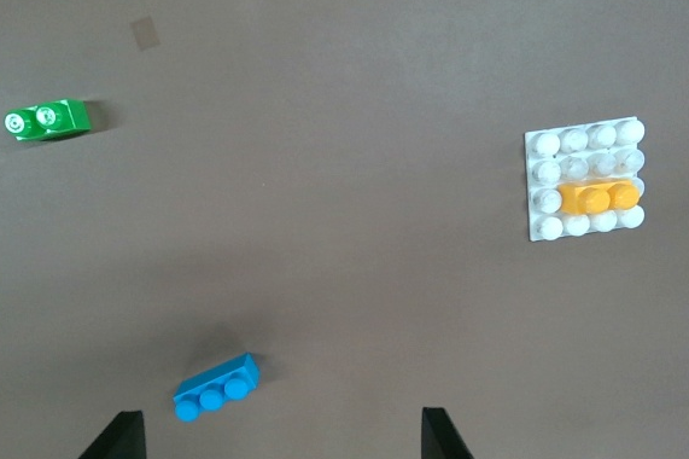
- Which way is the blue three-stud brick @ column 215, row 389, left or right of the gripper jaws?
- left
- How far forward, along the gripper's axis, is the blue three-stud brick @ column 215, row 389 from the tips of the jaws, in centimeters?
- 35.7 centimeters
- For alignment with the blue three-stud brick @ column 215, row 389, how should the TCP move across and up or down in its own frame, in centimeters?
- left 10.4 centimeters, down 13.9 centimeters
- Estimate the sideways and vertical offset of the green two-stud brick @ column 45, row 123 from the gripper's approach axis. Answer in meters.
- left 0.259 meters, up 0.152 meters
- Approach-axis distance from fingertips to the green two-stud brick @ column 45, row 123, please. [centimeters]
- 31.1 centimeters
